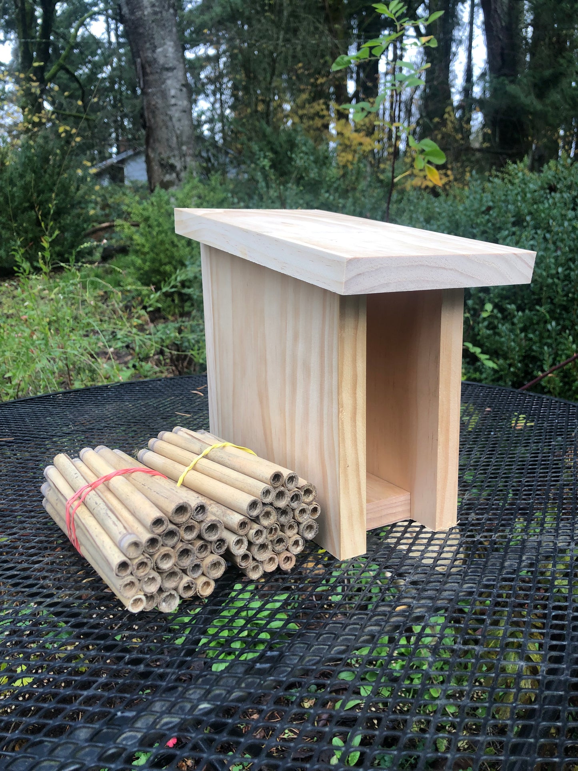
1. Quick one: depth of the bamboo reed tube at pixel [203, 483], in centimeters?
55.0 centimeters
2. Ignore everything else; how wide is the bamboo reed tube at pixel [203, 483], in centimeters?
1.0 centimeters
3. Along the viewing direction, how far away is the wooden side panel at pixel [291, 382], in centimeters?
57.4 centimeters
4. What would the angled roof board measure tip to tip, in centimeters?
20.4 centimeters
5. How long would the wooden side panel at pixel [291, 382] be if I held it up to a ruler, in centimeters?
20.4 centimeters
